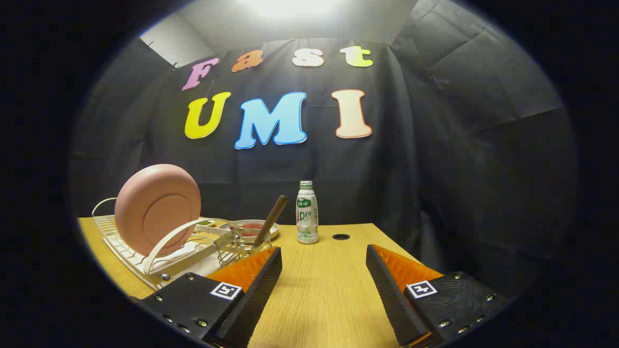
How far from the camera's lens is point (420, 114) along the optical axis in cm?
61.6

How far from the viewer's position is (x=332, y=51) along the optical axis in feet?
2.671

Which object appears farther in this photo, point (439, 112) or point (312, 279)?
point (439, 112)

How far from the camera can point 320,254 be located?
0.347 metres

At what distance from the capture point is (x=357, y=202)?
67.0cm

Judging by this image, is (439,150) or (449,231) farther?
(439,150)

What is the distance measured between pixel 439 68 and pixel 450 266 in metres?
0.955

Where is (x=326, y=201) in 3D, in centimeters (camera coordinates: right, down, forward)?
(6.6, 12.3, 67.8)

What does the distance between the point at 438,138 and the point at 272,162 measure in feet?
2.288

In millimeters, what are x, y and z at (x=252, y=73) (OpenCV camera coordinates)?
(-358, -691, 843)

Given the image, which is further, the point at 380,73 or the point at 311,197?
the point at 380,73

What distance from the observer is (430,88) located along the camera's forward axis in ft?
1.777

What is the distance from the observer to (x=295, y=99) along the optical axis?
772 mm

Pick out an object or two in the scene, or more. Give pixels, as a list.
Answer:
- white wire dish rack [151, 262]
- brown spoon handle [270, 220]
- small wire basket [241, 249]
- shallow dish [251, 227]
- pink plate [157, 209]

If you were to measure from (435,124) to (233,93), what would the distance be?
1027 millimetres

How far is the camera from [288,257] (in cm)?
34.3

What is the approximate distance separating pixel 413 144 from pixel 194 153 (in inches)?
42.89

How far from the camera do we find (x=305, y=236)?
42.6cm
